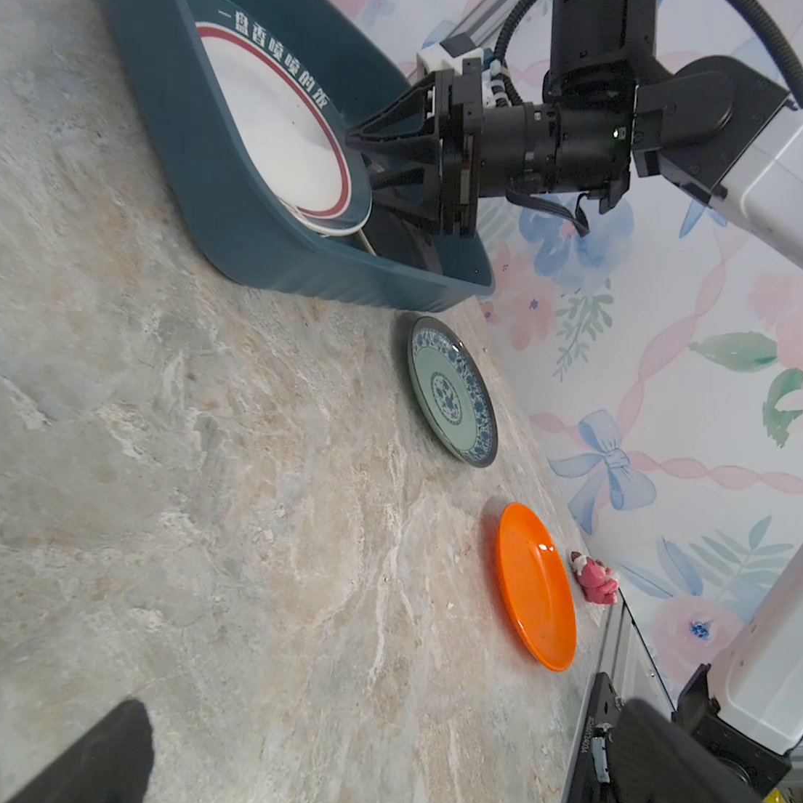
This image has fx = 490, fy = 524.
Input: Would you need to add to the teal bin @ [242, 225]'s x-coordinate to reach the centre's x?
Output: Yes
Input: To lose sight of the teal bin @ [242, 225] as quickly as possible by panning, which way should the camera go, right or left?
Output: Right
